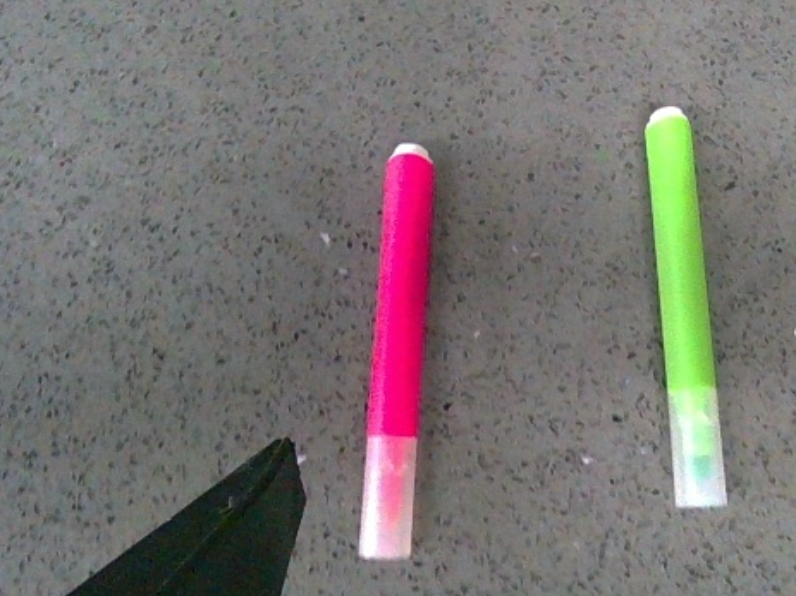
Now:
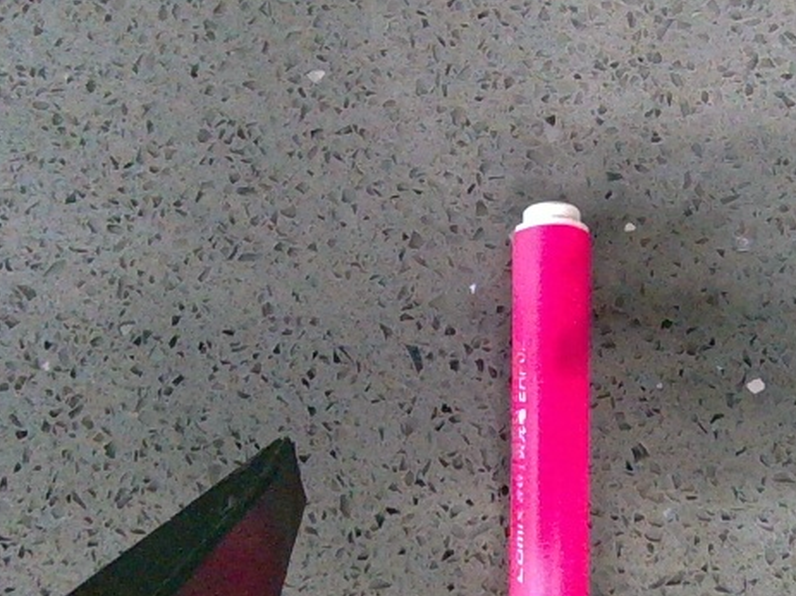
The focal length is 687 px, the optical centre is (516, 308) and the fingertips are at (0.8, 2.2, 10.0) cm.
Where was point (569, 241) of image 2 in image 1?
[417, 164]
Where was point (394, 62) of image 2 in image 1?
[324, 70]
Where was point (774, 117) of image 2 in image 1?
[554, 104]
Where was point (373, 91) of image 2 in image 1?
[310, 86]
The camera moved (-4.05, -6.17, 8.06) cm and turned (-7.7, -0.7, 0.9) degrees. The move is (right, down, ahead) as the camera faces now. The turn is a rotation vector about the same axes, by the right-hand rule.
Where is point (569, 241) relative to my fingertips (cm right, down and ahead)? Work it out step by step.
Match in image 1: (417, 164)
Lens distortion: small
With the camera's turn undone = (417, 164) rotated by (7.7, 0.7, -0.9) degrees = (419, 66)
Disparity in y = 66 − 241 = -175 px
Pixels from centre = 66 − 308 = -242 px
Depth = (focal length × move down − pixels from centre × move ahead) ÷ disparity = (687 × (-6.17) − (-242) × 8.06) ÷ (-175) = (-4238.79 − (-1950.52)) ÷ (-175) = -2288.27 ÷ (-175) = 13.1 cm
Right of the camera = (x − centre x) × depth ÷ focal length = (569 − 516) × 13.1 ÷ 687 = 1.0 cm
Down from the camera = (y − centre y) × depth ÷ focal length = (241 − 308) × 13.1 ÷ 687 = -1.3 cm
Offset = (right, down, depth) − fingertips = (1.0, -1.3, 13.1) − (0.8, 2.2, 10.0) = (0.2, -3.5, 3.1) cm
Is that point where the fingertips would close? no
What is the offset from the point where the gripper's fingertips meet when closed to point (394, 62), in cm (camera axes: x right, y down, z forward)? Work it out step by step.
Match in image 1: (324, 70)
Lens distortion: small
With the camera's turn undone = (324, 70) rotated by (7.7, 0.7, -0.9) degrees = (317, -35)
Disparity in y = -35 − 62 = -97 px
Pixels from centre = -35 − 308 = -343 px
Depth = (focal length × move down − pixels from centre × move ahead) ÷ disparity = (687 × (-6.17) − (-343) × 8.06) ÷ (-97) = (-4238.79 − (-2764.58)) ÷ (-97) = -1474.21 ÷ (-97) = 15.2 cm
Right of the camera = (x − centre x) × depth ÷ focal length = (394 − 516) × 15.2 ÷ 687 = -2.7 cm
Down from the camera = (y − centre y) × depth ÷ focal length = (62 − 308) × 15.2 ÷ 687 = -5.4 cm
Offset = (right, down, depth) − fingertips = (-2.7, -5.4, 15.2) − (0.8, 2.2, 10.0) = (-3.5, -7.6, 5.2) cm
Is that point where the fingertips would close? no
